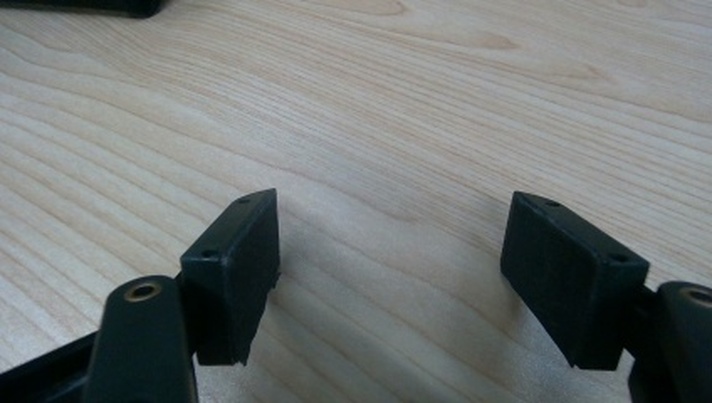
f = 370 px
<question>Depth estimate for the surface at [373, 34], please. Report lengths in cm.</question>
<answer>Around 15.4 cm</answer>
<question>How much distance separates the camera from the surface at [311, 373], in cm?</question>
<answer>Around 9.1 cm</answer>
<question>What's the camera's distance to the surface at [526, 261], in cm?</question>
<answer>Around 8.3 cm</answer>
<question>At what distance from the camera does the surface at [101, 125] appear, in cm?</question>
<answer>Around 13.1 cm</answer>
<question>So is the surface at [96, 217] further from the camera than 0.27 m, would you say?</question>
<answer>No</answer>
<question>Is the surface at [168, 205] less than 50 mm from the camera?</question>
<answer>No</answer>
